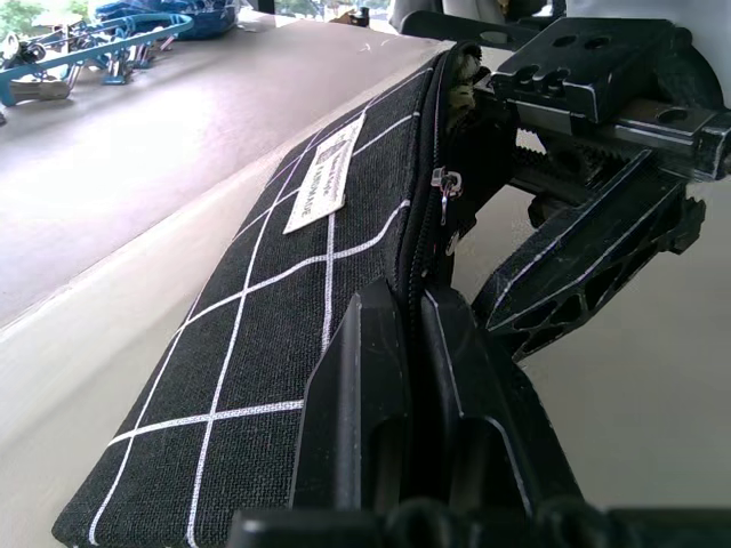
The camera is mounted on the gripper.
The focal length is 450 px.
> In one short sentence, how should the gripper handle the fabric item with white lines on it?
Hold it firmly by its edge without snagging the zipper.
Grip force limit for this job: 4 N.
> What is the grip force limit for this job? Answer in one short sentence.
The grip force limit is 4 N.
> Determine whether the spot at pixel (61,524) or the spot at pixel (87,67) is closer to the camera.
Closer: the spot at pixel (61,524)
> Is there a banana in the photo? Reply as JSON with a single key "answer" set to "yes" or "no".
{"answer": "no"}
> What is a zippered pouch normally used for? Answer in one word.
Storage
